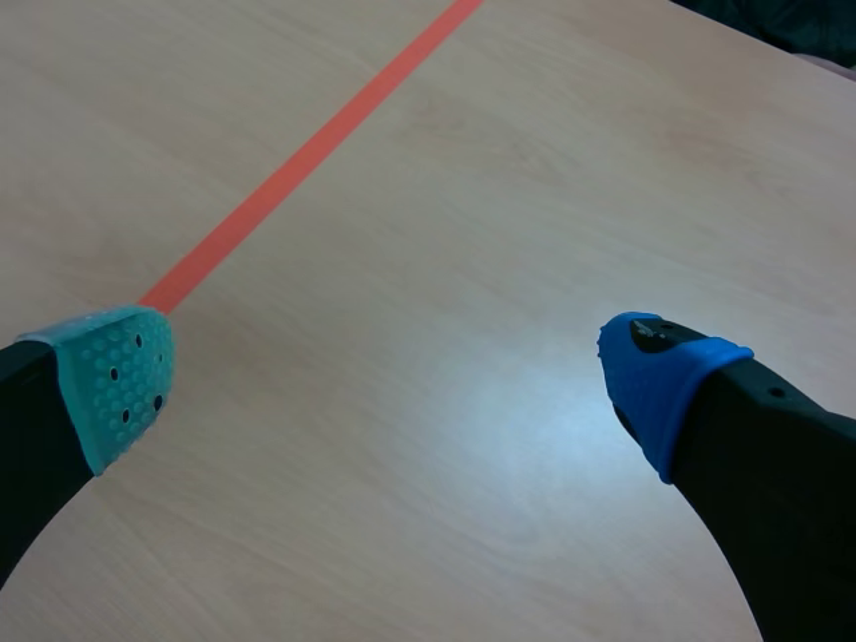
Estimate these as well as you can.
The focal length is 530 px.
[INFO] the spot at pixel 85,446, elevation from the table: 20 centimeters
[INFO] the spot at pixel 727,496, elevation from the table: 21 centimeters
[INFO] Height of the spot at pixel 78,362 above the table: 21 centimeters
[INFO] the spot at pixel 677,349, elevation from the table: 21 centimeters
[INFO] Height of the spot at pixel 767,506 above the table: 22 centimeters
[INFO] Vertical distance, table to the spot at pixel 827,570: 22 centimeters
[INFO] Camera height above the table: 29 centimeters
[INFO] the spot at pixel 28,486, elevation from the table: 20 centimeters
